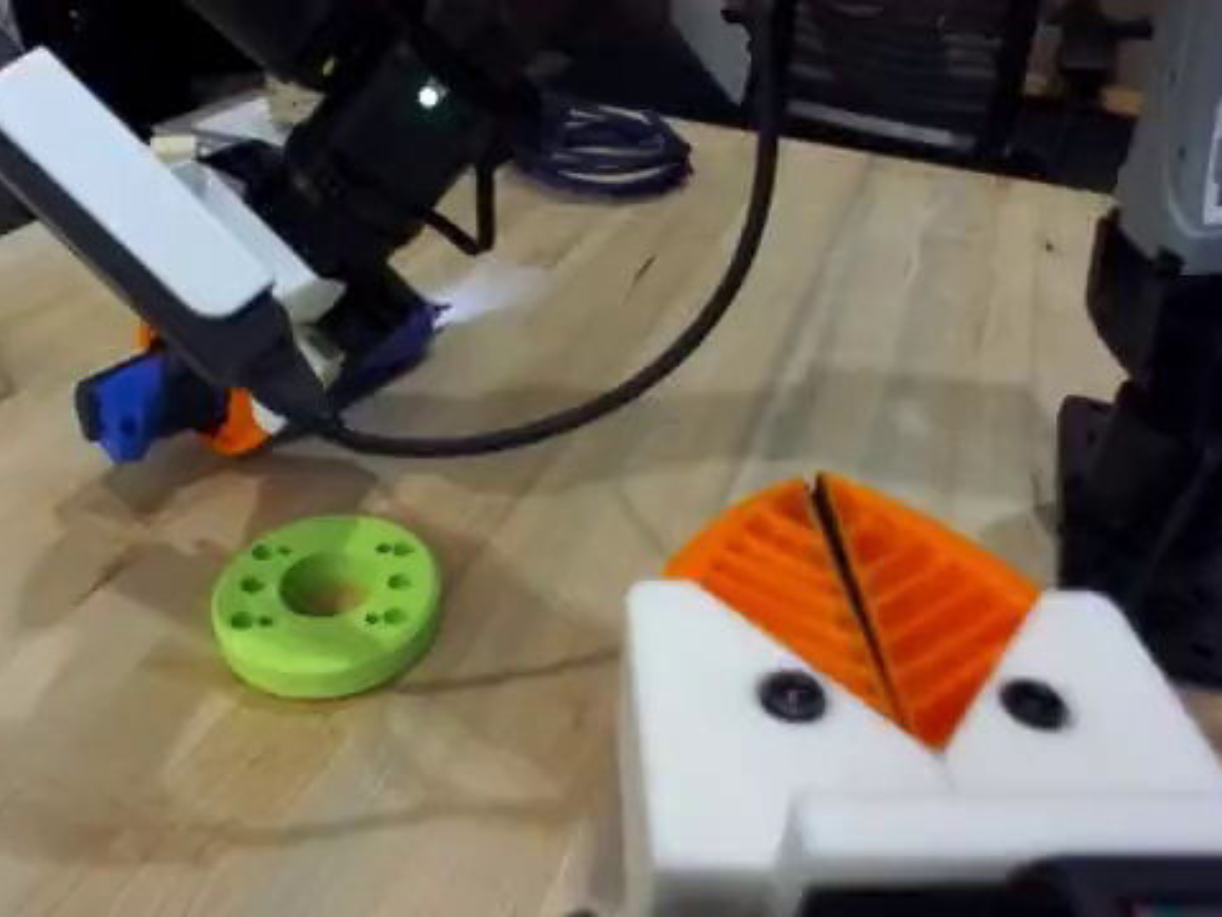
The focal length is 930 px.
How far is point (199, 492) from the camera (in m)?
0.440
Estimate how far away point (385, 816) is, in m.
0.313
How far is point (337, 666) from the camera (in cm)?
33.9
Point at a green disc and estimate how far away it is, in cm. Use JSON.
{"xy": [329, 587], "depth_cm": 38.9}
